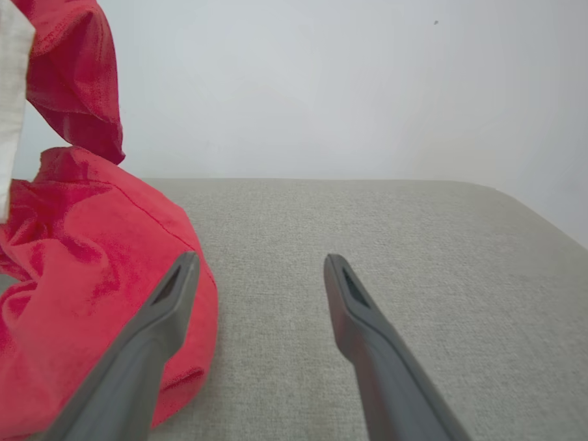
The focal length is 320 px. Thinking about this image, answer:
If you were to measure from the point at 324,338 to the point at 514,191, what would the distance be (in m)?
0.633

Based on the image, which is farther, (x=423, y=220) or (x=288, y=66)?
(x=288, y=66)

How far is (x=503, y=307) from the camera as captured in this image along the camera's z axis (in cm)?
24.2

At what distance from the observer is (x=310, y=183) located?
0.423 metres

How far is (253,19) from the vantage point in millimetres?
475

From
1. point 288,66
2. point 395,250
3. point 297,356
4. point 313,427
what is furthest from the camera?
point 288,66

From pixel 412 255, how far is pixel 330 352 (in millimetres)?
129

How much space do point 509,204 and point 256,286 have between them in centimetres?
34.2

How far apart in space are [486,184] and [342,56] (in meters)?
0.378

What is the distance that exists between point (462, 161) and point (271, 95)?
0.374 m

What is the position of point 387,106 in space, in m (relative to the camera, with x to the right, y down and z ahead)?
(0.157, -0.194, 0.558)

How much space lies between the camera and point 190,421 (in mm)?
158

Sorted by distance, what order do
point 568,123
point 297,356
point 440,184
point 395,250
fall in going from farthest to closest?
point 568,123 → point 440,184 → point 395,250 → point 297,356

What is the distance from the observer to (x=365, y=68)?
524 mm

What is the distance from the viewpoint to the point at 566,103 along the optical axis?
1.897 ft

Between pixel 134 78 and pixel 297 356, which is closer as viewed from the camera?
pixel 297 356

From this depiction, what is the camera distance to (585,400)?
0.186 m

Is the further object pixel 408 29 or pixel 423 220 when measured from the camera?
pixel 408 29

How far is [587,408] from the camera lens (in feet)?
0.598

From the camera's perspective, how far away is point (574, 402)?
0.606ft

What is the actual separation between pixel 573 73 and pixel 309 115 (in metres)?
0.443

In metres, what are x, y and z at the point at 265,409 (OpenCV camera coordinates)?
(-0.015, 0.099, 0.167)

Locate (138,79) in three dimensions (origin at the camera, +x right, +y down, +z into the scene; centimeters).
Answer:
(-25.8, -23.6, 50.5)
